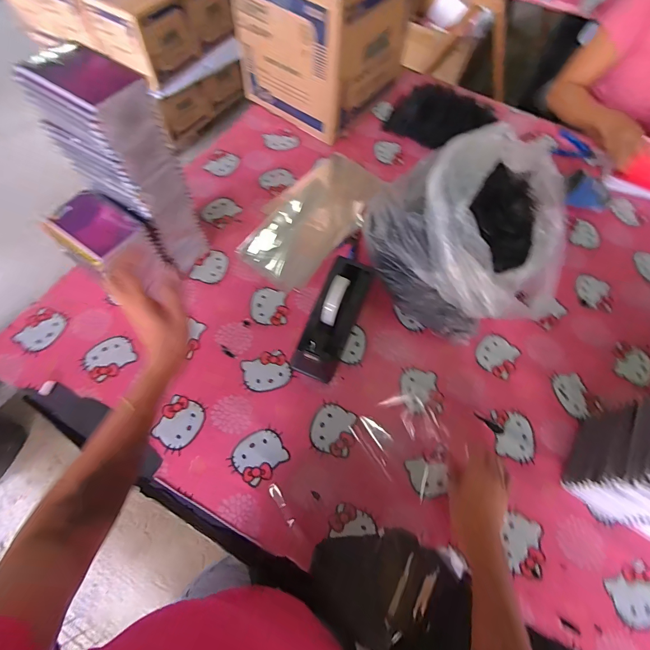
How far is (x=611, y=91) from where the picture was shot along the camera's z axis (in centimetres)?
100.3

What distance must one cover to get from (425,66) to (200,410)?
2.298 m

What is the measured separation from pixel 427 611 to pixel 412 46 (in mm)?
2459

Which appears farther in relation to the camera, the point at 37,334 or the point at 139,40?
the point at 139,40

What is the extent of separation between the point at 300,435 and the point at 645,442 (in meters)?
0.482

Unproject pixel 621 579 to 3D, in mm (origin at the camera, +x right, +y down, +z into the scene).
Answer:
(445, 382, 537)

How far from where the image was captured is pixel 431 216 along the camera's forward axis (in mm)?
571

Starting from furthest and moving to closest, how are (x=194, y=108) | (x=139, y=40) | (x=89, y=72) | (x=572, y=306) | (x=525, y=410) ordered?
(x=194, y=108), (x=139, y=40), (x=572, y=306), (x=525, y=410), (x=89, y=72)

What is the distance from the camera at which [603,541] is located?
557mm

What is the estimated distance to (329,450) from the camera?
23.35 inches

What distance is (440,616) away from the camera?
506 millimetres

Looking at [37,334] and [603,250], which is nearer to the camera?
[37,334]

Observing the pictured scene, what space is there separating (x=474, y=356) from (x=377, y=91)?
75.0cm

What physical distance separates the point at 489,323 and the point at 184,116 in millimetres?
2065

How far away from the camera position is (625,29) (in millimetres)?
913

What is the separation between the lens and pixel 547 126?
1015 mm

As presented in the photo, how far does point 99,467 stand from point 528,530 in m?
0.615

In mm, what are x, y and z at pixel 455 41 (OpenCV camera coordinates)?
(700, -1518, 1915)

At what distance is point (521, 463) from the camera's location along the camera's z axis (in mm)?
598

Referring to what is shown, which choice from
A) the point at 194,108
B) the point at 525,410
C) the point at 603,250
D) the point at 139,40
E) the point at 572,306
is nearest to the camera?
the point at 525,410

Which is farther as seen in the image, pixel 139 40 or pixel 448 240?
pixel 139 40

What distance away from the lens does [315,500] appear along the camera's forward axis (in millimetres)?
558

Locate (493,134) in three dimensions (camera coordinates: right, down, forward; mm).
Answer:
(302, -342, 642)
